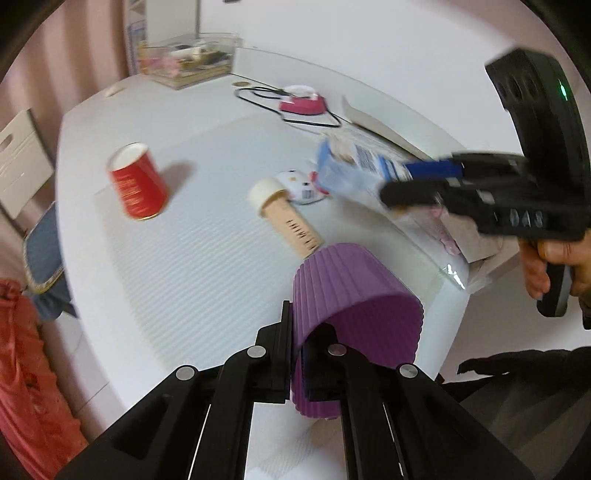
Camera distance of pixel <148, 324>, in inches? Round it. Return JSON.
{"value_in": 7}

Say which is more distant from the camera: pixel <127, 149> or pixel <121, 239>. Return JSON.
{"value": "pixel <121, 239>"}

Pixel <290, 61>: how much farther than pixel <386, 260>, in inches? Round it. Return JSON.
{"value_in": 6}

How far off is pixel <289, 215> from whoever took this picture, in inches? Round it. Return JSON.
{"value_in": 9}

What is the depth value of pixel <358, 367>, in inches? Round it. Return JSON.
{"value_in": 3}

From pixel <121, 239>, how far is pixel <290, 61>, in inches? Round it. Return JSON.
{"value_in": 20}

